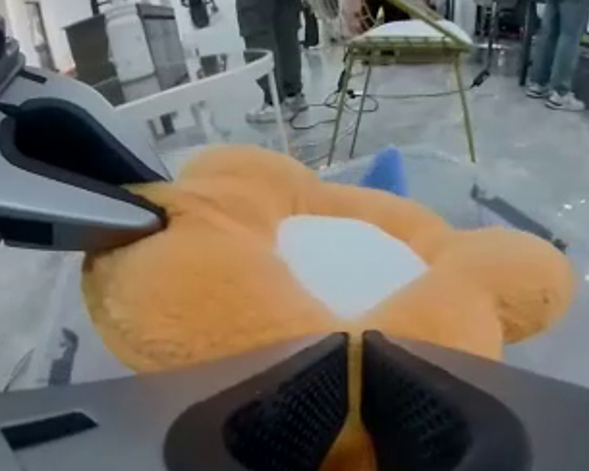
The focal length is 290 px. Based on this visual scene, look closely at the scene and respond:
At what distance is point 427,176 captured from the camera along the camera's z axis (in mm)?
451

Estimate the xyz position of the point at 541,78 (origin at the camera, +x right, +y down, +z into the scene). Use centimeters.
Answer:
(160.3, -101.4, 130.9)

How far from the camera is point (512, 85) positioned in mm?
1694

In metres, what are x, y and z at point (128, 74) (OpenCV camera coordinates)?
(-0.397, -0.348, 0.588)

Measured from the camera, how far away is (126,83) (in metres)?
0.586

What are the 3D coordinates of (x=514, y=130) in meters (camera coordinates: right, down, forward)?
(1.065, -0.497, 1.107)

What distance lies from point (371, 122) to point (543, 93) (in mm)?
1300

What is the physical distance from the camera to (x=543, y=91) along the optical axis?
4.443 feet

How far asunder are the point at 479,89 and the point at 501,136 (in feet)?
3.056

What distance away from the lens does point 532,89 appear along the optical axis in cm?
143.1

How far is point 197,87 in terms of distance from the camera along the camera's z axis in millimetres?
402

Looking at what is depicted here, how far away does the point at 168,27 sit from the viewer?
168.7cm

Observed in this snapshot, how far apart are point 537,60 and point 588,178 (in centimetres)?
118.2

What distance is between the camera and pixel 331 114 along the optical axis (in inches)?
64.00

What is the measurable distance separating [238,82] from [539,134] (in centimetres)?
142.4

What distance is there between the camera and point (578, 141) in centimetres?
92.9
